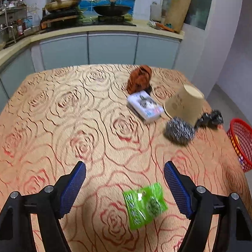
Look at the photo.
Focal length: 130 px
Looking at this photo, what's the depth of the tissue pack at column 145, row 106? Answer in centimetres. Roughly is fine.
approximately 27 centimetres
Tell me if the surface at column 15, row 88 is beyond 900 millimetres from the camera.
no
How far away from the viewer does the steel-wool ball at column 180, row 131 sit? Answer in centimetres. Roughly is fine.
approximately 23 centimetres
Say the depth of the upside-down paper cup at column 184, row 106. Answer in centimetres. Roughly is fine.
approximately 25 centimetres
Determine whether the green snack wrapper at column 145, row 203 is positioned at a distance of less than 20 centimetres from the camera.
yes
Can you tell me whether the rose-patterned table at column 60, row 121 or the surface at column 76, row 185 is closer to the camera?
the surface at column 76, row 185
